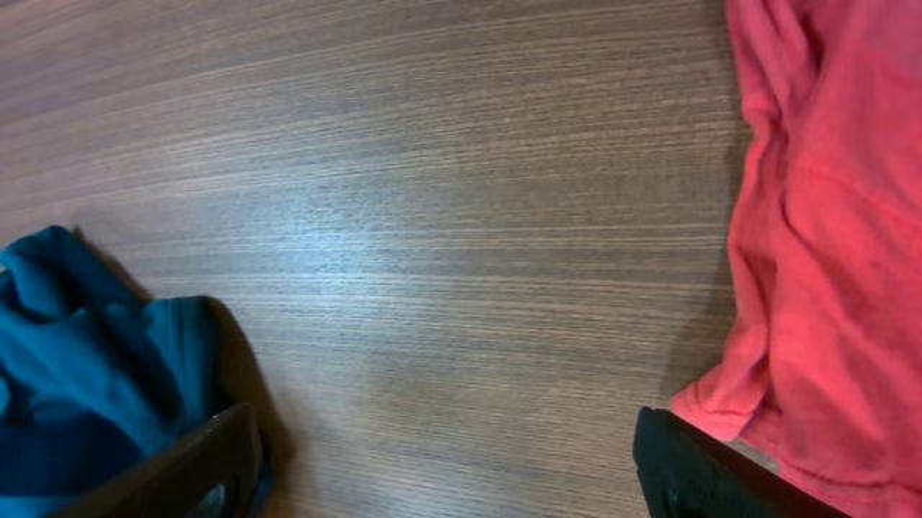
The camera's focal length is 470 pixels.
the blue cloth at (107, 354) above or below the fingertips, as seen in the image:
Above.
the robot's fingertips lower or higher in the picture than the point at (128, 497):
Higher.
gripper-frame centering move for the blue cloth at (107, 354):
Left by 208 mm, down by 95 mm.
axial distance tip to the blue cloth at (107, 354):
152 mm.
